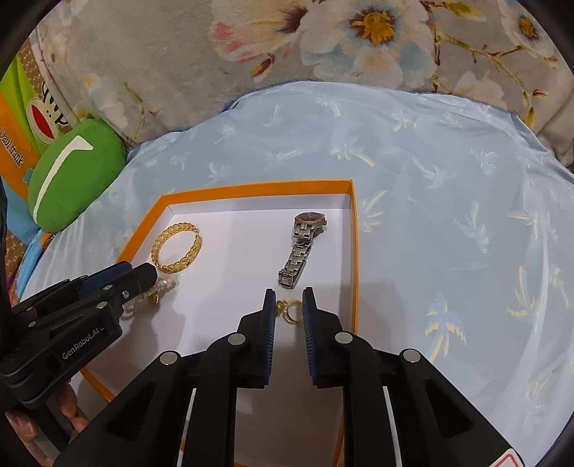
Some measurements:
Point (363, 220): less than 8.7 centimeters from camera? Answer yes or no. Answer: No
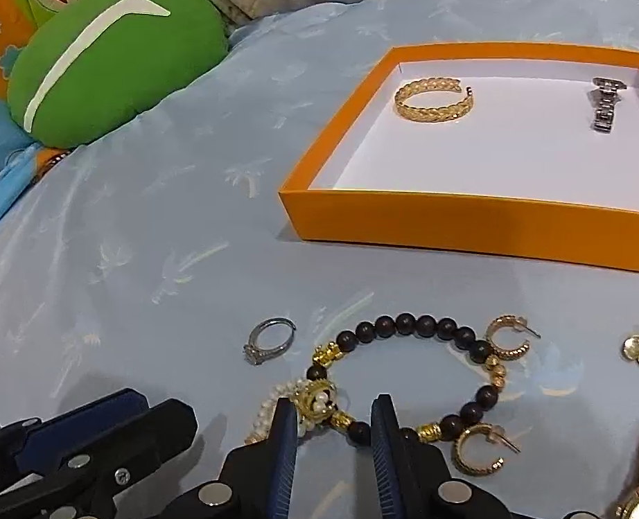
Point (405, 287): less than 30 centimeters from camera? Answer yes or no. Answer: Yes
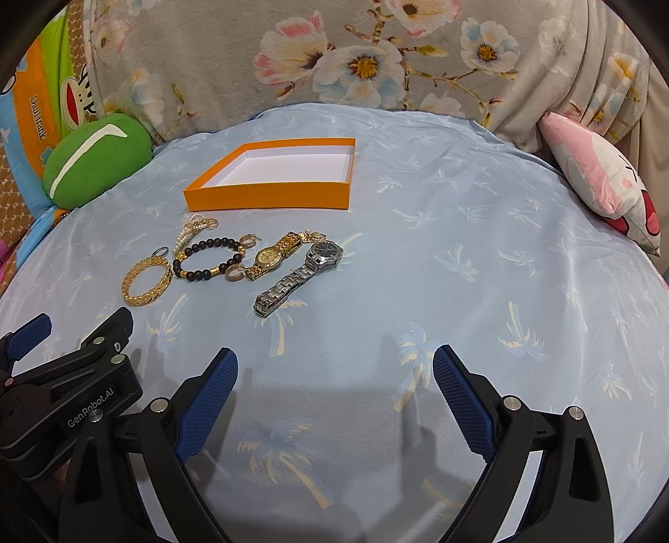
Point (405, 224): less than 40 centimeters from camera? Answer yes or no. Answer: Yes
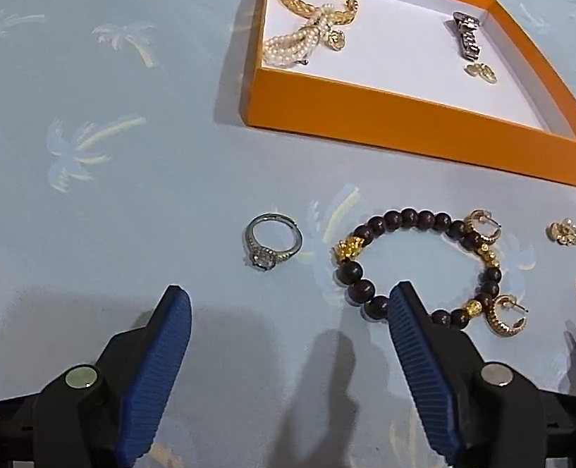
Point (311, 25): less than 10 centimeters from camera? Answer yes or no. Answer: No
